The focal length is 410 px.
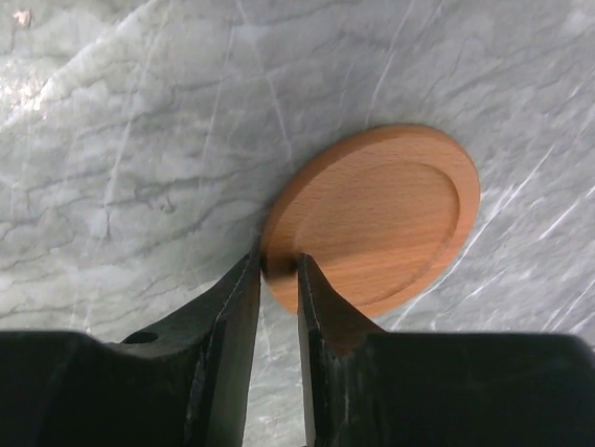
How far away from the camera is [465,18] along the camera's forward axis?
12.2 cm

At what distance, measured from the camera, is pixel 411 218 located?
0.16 meters

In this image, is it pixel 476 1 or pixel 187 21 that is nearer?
pixel 187 21

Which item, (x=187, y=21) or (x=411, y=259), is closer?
(x=187, y=21)

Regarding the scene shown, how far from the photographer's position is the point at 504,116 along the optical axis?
0.495ft

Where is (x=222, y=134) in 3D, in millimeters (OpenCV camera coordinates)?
(-22, -26, 119)

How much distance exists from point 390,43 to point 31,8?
91mm

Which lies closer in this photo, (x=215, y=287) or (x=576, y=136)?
(x=215, y=287)

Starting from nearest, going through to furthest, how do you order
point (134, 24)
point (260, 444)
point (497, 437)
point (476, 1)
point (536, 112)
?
point (497, 437) < point (134, 24) < point (476, 1) < point (536, 112) < point (260, 444)

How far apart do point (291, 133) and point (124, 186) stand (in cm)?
5.2

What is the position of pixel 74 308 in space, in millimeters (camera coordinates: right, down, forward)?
(-76, 29, 139)

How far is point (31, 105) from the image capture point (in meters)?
0.10

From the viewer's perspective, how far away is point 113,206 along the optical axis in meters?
0.12

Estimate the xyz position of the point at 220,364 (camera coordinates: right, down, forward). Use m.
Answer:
(-0.016, 0.029, 0.086)

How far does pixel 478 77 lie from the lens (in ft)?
0.45

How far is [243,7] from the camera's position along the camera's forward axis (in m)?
0.10

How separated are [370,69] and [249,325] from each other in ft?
0.30

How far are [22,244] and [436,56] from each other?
0.14m

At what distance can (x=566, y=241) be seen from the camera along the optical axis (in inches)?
8.56

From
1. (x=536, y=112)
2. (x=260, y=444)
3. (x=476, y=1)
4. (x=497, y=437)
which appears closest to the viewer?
(x=497, y=437)

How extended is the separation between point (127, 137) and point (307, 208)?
0.06 m

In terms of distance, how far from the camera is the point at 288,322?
7.14 inches

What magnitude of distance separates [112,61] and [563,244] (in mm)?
227
